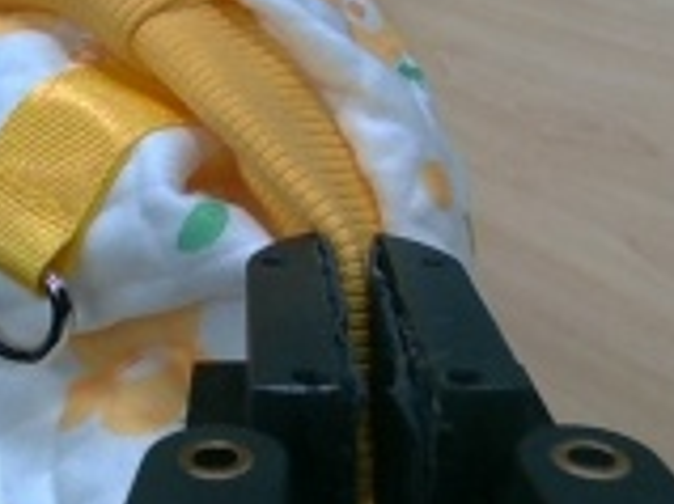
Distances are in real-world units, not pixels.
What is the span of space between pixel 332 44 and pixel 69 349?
0.171 ft

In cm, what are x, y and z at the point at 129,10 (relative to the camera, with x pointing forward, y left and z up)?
(11.4, 2.6, 3.0)

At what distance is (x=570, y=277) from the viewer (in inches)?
12.24

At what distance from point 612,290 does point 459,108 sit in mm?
117

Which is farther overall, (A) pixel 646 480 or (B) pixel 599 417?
(B) pixel 599 417

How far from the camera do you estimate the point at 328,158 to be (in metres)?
0.112

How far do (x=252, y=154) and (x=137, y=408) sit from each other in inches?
1.28

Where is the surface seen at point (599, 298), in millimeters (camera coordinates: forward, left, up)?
(302, -83, -15)

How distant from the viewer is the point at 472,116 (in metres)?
0.384

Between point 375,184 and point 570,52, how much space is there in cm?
32.1

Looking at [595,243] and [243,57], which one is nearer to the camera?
[243,57]

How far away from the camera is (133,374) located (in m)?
0.109

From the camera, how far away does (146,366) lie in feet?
0.359

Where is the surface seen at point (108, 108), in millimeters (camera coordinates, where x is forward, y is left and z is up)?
(110, 28, 18)

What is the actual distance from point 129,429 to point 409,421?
38 millimetres

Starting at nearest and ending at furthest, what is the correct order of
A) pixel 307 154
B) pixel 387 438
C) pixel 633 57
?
pixel 387 438 → pixel 307 154 → pixel 633 57

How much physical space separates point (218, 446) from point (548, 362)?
226mm

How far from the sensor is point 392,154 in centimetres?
12.1

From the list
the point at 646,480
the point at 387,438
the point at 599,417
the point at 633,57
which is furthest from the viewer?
the point at 633,57

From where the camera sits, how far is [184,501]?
6.5cm

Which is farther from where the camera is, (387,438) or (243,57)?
(243,57)

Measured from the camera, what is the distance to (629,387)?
27.6 cm

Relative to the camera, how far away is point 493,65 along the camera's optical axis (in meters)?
0.412
